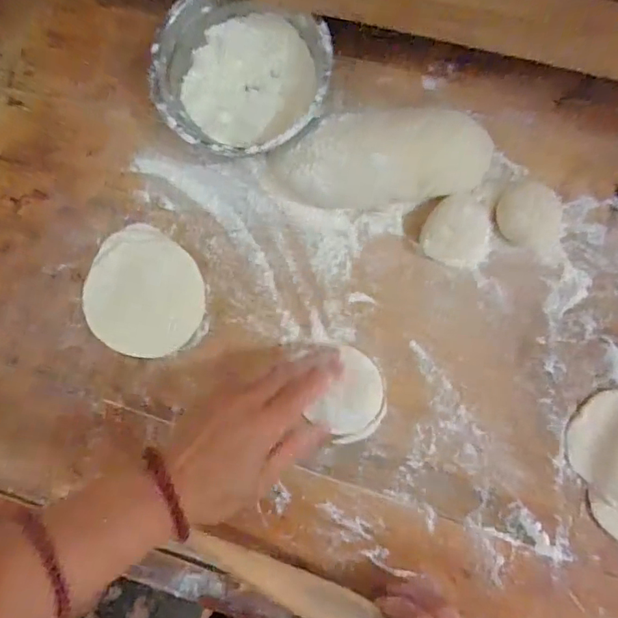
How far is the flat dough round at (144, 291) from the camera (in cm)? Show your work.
Opposite edges: (144, 223), (144, 358)
Real size: about 12.2 cm
Size in pixels = 358 - 223 = 135 px
Focal length: about 500 px
Depth = focal length * real size / size in pixels = 500 * 12.2 / 135 = 45.2 cm
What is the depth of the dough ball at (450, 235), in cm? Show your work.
Opposite edges: (458, 194), (458, 267)
Real size: about 6.1 cm
Size in pixels = 267 - 194 = 73 px
Depth = focal length * real size / size in pixels = 500 * 6.1 / 73 = 41.8 cm
